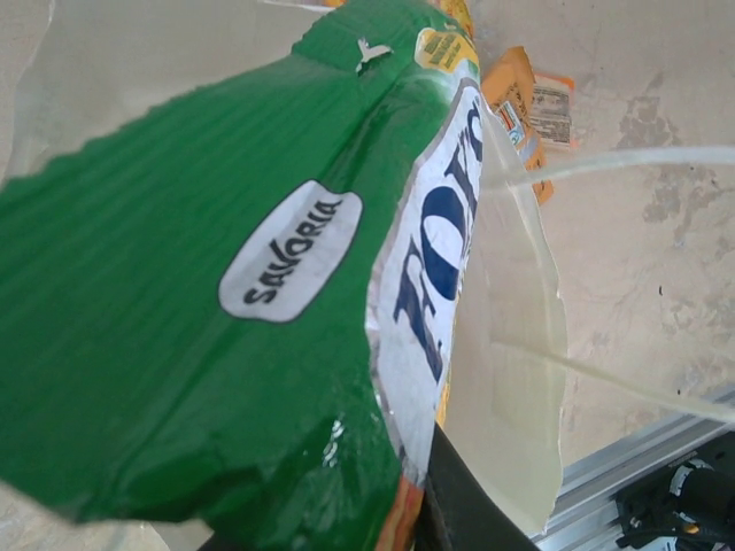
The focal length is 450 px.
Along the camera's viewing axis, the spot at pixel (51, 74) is 13.4 inches out.
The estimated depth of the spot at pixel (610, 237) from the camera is 19.6 inches.
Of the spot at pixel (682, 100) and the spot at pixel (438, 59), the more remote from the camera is the spot at pixel (682, 100).
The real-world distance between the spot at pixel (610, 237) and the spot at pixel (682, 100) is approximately 7.7 inches.
